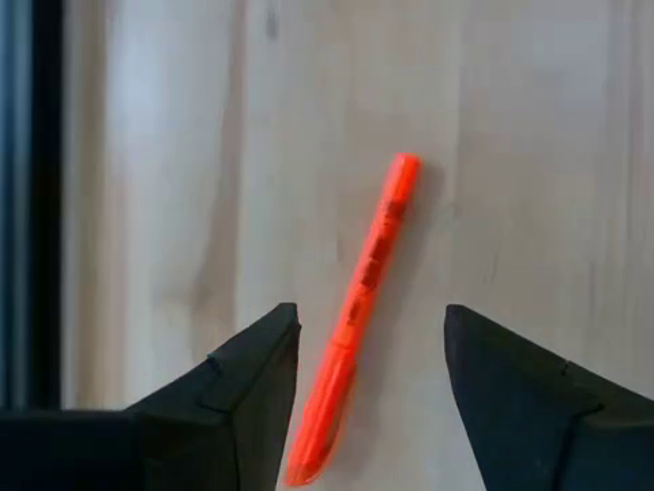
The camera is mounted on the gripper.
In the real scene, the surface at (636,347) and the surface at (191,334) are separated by 17.6 centimeters, point to point.
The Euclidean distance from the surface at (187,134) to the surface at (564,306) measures 16.7 centimeters.
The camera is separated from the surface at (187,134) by 19.6 centimeters.
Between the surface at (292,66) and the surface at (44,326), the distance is 16.9 centimeters.
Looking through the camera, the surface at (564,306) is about 15.3 centimeters away.
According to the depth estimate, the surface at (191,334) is 20.1 centimeters from the camera.
